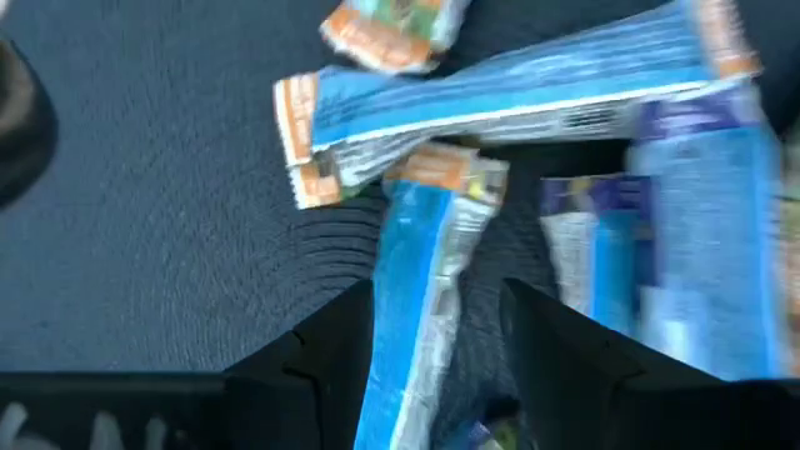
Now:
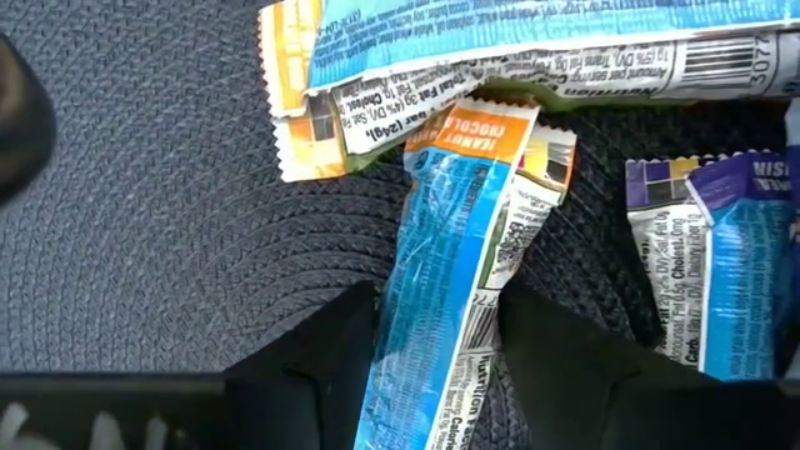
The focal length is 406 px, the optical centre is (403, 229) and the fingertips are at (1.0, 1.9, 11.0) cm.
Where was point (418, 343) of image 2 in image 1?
[396, 313]
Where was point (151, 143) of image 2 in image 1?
[195, 174]
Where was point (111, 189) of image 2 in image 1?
[167, 209]
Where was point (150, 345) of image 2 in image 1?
[203, 325]
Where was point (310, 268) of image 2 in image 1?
[320, 263]
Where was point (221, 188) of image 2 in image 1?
[250, 207]
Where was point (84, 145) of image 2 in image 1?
[143, 177]
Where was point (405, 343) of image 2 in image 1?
[387, 313]
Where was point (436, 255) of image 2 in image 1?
[404, 254]
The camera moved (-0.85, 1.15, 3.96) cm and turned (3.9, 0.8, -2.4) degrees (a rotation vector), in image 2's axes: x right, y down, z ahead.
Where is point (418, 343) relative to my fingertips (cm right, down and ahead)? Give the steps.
Same point in image 1: (396, 313)
Lens distortion: small
Without the rotation = (396, 313) rotated by (-3.9, -0.8, 2.4) degrees = (386, 342)
Disparity in x = 386 - 418 = -32 px
Pixels from centre = 386 - 403 = -17 px
Depth = (focal length * move right - pixels from centre * move ahead) / disparity = (406 * (-0.85) - (-17) * 3.96) / (-32) = (-345.1 - (-67.32)) / (-32) = -277.78 / (-32) = 8.7 cm
Right of the camera = (x - centre x) * depth / focal length = (418 - 403) * 8.7 / 406 = 0.3 cm
Down from the camera = (y - centre y) * depth / focal length = (343 - 229) * 8.7 / 406 = 2.4 cm
From the fingertips = (right, down, depth) - fingertips = (0.3, 2.4, 8.7) - (1.0, 1.9, 11.0) = (-0.7, 0.5, -2.3) cm
If I closed now, would that point be between the fingertips? yes
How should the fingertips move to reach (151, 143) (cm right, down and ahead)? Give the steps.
Same point in image 1: (195, 174)
Lens distortion: small
Without the rotation = (195, 174) rotated by (-3.9, -0.8, 2.4) degrees = (191, 193)
Disparity in y = 193 - 143 = 50 px
Pixels from centre = 193 - 229 = -36 px
Depth = (focal length * move down - pixels from centre * move ahead) / disparity = (406 * 1.15 - (-36) * 3.96) / 50 = (466.9 - (-142.56)) / 50 = 609.46 / 50 = 12.2 cm
Right of the camera = (x - centre x) * depth / focal length = (151 - 403) * 12.2 / 406 = -7.6 cm
Down from the camera = (y - centre y) * depth / focal length = (143 - 229) * 12.2 / 406 = -2.6 cm
From the fingertips = (right, down, depth) - fingertips = (-7.6, -2.6, 12.2) - (1.0, 1.9, 11.0) = (-8.6, -4.5, 1.2) cm
If I closed now, would that point be between the fingertips? no
